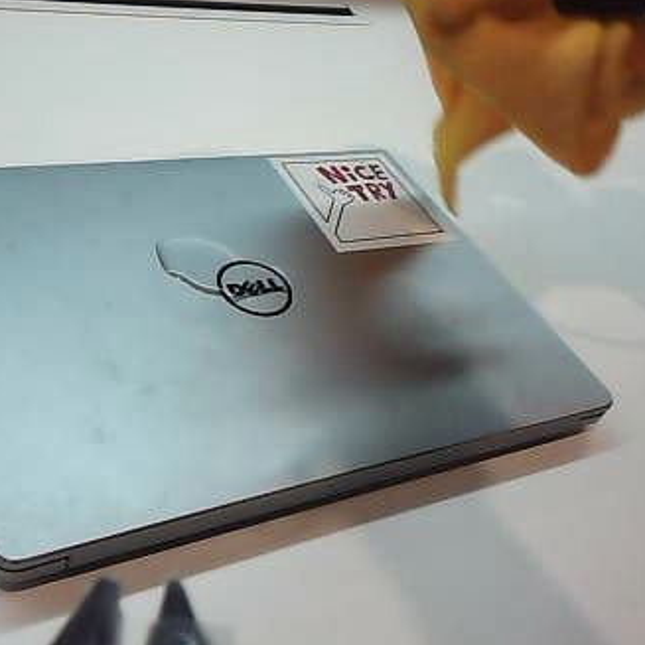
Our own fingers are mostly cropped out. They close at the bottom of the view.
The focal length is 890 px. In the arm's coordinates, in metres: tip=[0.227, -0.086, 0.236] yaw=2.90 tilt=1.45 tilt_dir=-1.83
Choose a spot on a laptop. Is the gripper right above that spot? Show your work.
Laptop: at (178, 348)
Where the gripper would land: below the picture
Error right in the picture ≈ 0.025 m
Error up in the picture ≈ 0.250 m
Picture right, in the arm's axes = (cos(yaw), sin(yaw)) = (cos(2.90), sin(2.90)) = (-0.971, 0.239)
Picture up, in the arm's axes = (-sin(yaw), cos(yaw)) = (-0.239, -0.971)
Move = error right × picture right + error up × picture up = 0.025 × (-0.971, 0.239) + 0.250 × (-0.239, -0.971) = (-0.084, -0.237) m
New position = tip + move = (0.227, -0.086) + (-0.084, -0.237) = (0.143, -0.323) m
Distance to move = √((-0.084)² + (-0.237)²) = 0.251 m
Lined up (within 0.02 m)? 0.251 ≥ 0.02, so no
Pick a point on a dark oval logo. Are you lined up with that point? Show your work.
Dark oval logo: at (257, 288)
Where the gripper would land: below the picture
Error right in the picture ≈ 0.062 m
Error up in the picture ≈ 0.303 m
Picture right, in the arm's axes = (cos(yaw), sin(yaw)) = (cos(2.90), sin(2.90)) = (-0.971, 0.239)
Picture up, in the arm's axes = (-sin(yaw), cos(yaw)) = (-0.239, -0.971)
Move = error right × picture right + error up × picture up = 0.062 × (-0.971, 0.239) + 0.303 × (-0.239, -0.971) = (-0.133, -0.279) m
New position = tip + move = (0.227, -0.086) + (-0.133, -0.279) = (0.094, -0.365) m
Distance to move = √((-0.133)² + (-0.279)²) = 0.309 m
Lined up (within 0.02 m)? 0.309 ≥ 0.02, so no
